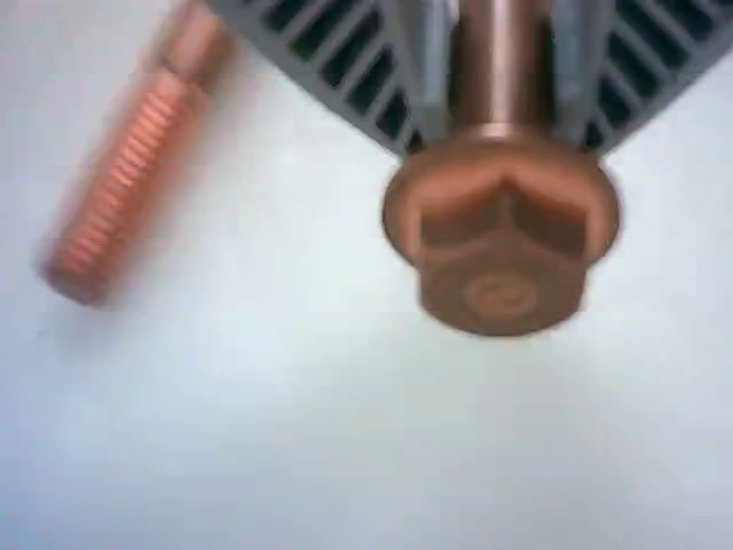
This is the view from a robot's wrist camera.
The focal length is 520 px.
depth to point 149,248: 15 cm.
